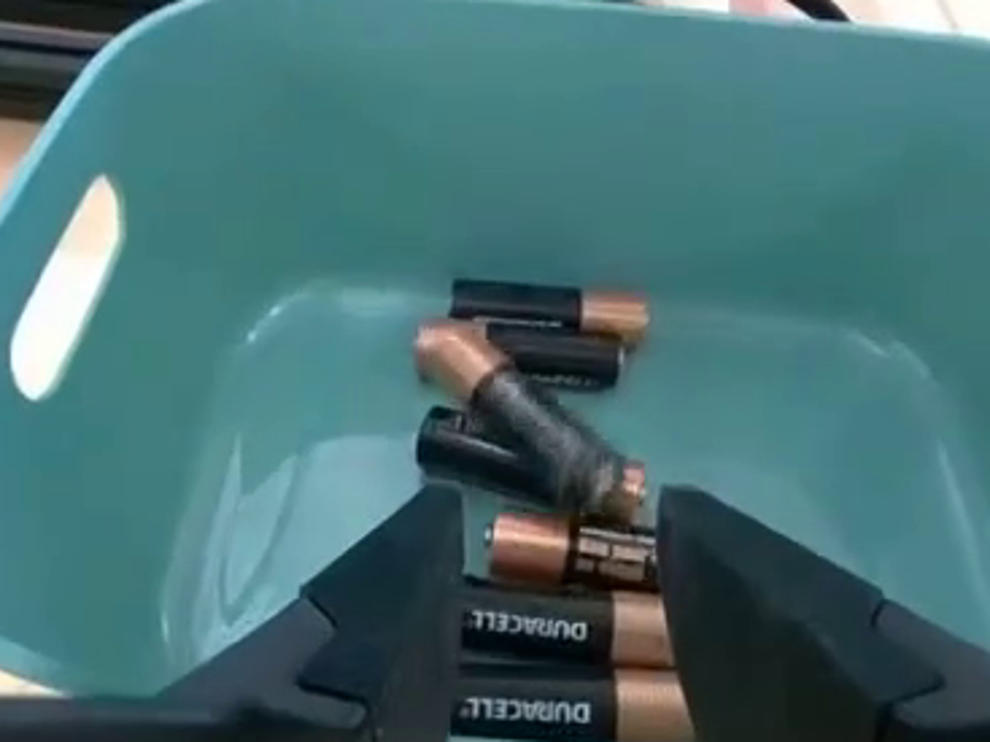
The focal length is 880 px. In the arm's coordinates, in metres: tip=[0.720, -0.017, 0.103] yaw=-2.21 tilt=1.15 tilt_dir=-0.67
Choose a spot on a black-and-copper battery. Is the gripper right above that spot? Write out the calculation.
Black-and-copper battery: at (619, 710)
Where the gripper would land: (523, 719)
Offset right in the picture ≈ 0.017 m
Offset up in the picture ≈ 0.003 m
Picture right, in the arm's axes = (cos(yaw), sin(yaw)) = (cos(-2.21), sin(-2.21)) = (-0.597, -0.803)
Picture up, in the arm's axes = (-sin(yaw), cos(yaw)) = (0.803, -0.597)
Move = offset right × picture right + offset up × picture up = 0.017 × (-0.597, -0.803) + 0.003 × (0.803, -0.597) = (-0.008, -0.015) m
Target = tip + move = (0.720, -0.017) + (-0.008, -0.015) = (0.712, -0.032) m
Length of the move = √((-0.008)² + (-0.015)²) = 0.017 m
Lined up (within 0.02 m)? 0.017 < 0.02, so yes
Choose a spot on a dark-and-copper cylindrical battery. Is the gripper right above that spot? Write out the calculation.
Dark-and-copper cylindrical battery: at (535, 306)
Where the gripper would land: (523, 719)
Offset right in the picture ≈ 0.006 m
Offset up in the picture ≈ 0.101 m
Picture right, in the arm's axes = (cos(yaw), sin(yaw)) = (cos(-2.21), sin(-2.21)) = (-0.597, -0.803)
Picture up, in the arm's axes = (-sin(yaw), cos(yaw)) = (0.803, -0.597)
Move = offset right × picture right + offset up × picture up = 0.006 × (-0.597, -0.803) + 0.101 × (0.803, -0.597) = (0.078, -0.065) m
Target = tip + move = (0.720, -0.017) + (0.078, -0.065) = (0.798, -0.082) m
Length of the move = √(0.078² + (-0.065)²) = 0.102 m
Lined up (within 0.02 m)? 0.102 ≥ 0.02, so no
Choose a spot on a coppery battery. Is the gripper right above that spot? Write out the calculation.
Coppery battery: at (594, 487)
Where the gripper would land: (523, 719)
Offset right in the picture ≈ 0.015 m
Offset up in the picture ≈ 0.045 m
Picture right, in the arm's axes = (cos(yaw), sin(yaw)) = (cos(-2.21), sin(-2.21)) = (-0.597, -0.803)
Picture up, in the arm's axes = (-sin(yaw), cos(yaw)) = (0.803, -0.597)
Move = offset right × picture right + offset up × picture up = 0.015 × (-0.597, -0.803) + 0.045 × (0.803, -0.597) = (0.027, -0.039) m
Target = tip + move = (0.720, -0.017) + (0.027, -0.039) = (0.747, -0.056) m
Length of the move = √(0.027² + (-0.039)²) = 0.047 m
Lined up (within 0.02 m)? 0.047 ≥ 0.02, so no
